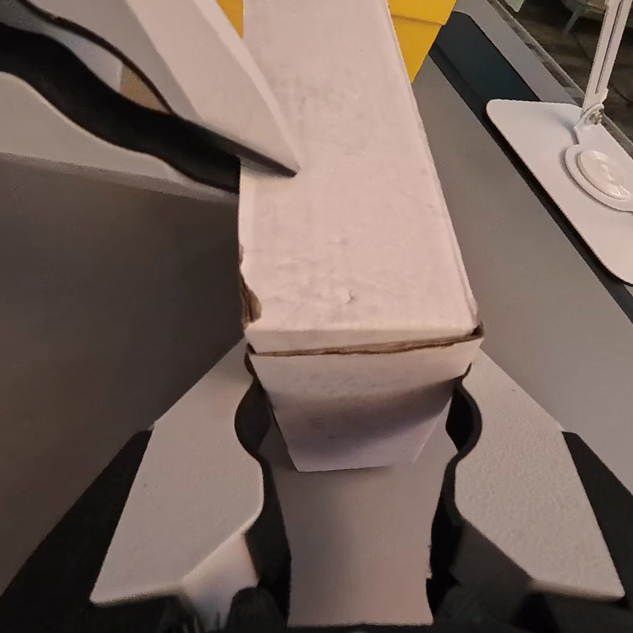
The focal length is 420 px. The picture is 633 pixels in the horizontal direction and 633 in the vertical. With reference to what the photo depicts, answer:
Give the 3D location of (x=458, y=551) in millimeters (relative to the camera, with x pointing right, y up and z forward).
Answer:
(25, -41, 64)

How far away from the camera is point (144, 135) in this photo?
97 mm

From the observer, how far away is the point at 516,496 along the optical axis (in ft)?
0.222

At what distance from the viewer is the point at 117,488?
0.079m

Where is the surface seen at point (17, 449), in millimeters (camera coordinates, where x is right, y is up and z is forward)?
(-107, -51, 161)

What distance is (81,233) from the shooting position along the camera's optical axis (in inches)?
8.75

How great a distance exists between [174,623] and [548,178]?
41.0 centimetres

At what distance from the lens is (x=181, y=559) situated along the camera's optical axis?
2.51 inches

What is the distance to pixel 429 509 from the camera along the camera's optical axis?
0.176 metres

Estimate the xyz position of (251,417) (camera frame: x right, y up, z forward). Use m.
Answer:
(-0.015, -0.026, 0.101)

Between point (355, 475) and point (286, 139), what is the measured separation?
138 millimetres

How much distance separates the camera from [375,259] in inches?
3.74

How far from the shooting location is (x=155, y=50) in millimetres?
81

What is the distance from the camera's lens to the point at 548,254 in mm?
306
